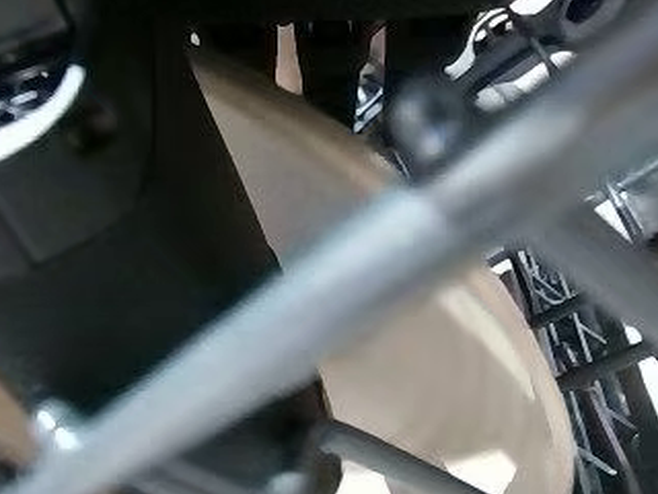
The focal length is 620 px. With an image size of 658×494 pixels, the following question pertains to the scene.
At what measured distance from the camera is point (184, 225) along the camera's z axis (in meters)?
0.06

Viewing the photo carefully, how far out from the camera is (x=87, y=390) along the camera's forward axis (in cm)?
6.6

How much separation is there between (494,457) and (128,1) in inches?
5.95

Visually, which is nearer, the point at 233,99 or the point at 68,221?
the point at 68,221

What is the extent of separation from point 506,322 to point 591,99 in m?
0.10

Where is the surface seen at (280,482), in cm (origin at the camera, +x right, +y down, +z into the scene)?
(-0.7, 3.3, 8.5)

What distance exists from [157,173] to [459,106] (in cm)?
2.7

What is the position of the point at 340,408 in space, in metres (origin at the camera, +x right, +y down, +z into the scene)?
(0.003, 0.045, 0.172)

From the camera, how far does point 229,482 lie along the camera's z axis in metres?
0.08

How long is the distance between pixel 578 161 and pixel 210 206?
0.116 feet

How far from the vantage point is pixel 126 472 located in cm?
6.1

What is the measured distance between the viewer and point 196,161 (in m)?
0.06

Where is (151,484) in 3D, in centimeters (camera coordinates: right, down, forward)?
(-2.3, 3.1, 7.9)

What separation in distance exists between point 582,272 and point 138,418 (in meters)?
0.05

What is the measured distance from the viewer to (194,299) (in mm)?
63

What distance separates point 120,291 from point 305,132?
6.6cm

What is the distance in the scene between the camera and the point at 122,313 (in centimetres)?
6.0

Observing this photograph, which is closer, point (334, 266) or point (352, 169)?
point (334, 266)

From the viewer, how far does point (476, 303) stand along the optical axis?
140 millimetres

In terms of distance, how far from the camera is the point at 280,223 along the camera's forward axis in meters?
0.12
